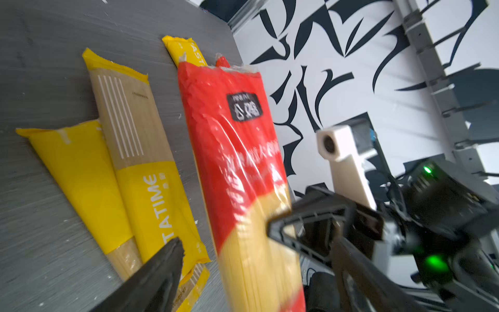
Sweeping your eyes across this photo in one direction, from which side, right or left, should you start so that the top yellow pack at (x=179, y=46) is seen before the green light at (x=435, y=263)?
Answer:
Left.
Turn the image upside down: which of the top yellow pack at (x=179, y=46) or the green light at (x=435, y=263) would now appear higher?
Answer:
The green light.
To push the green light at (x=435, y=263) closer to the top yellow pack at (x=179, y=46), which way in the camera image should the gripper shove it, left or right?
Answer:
Left.
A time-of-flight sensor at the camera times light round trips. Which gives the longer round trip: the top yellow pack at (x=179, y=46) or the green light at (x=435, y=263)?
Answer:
The top yellow pack.
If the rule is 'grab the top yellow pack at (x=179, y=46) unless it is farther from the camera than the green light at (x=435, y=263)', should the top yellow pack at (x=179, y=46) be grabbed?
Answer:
No.
